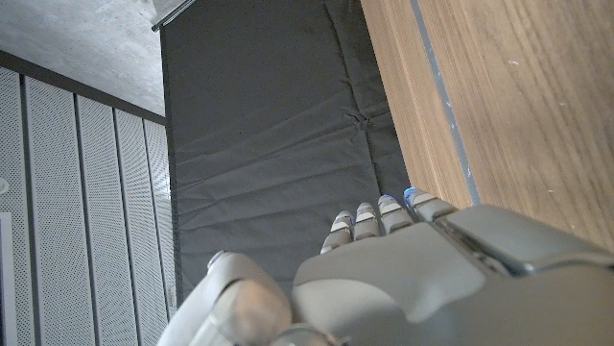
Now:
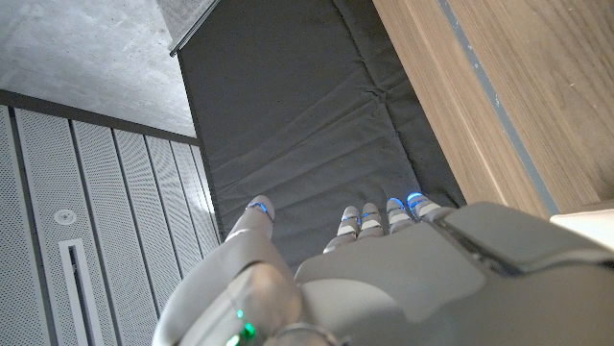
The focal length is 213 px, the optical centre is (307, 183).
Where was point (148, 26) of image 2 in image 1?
out of view
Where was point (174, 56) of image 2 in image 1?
[156, 31]
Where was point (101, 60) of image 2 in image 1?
[68, 17]
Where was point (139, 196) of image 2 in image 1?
[95, 174]
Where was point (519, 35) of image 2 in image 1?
[500, 111]
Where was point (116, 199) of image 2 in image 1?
[66, 173]
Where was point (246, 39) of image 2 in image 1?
[234, 32]
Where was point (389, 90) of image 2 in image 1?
[372, 119]
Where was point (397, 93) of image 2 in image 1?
[379, 123]
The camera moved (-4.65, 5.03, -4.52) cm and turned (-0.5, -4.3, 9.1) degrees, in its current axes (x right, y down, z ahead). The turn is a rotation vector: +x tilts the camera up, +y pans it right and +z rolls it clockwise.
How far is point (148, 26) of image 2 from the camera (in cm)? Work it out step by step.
In image 1: out of view, so can't triangulate
Depth ≈ 97.2 cm
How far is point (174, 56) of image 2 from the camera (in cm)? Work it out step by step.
In image 1: (156, 31)
Lens distortion: small, but non-square pixels can throw off triangulation
Depth ≈ 115.3 cm
